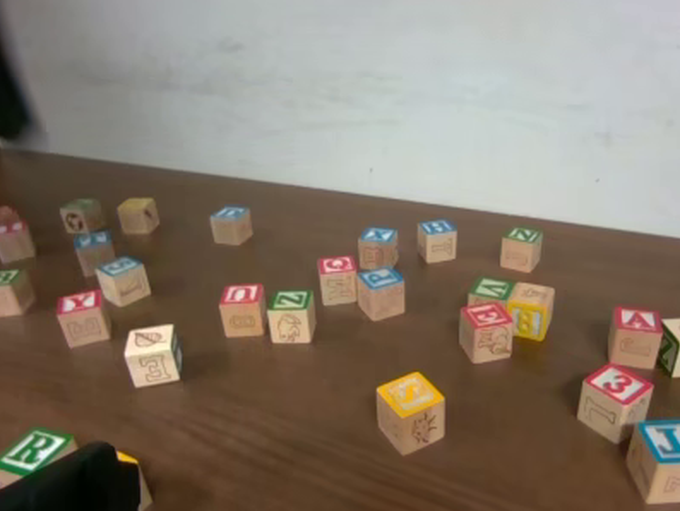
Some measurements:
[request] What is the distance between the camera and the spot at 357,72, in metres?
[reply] Maybe 0.644 metres.
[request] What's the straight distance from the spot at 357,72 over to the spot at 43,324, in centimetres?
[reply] Close to 40.8 centimetres.
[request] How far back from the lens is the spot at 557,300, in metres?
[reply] Estimated at 0.456 metres.
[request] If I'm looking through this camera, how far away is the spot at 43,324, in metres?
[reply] The spot at 43,324 sits about 0.487 metres away.
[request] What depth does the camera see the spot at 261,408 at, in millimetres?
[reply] Close to 370 millimetres.
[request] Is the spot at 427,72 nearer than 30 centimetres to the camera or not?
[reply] No.
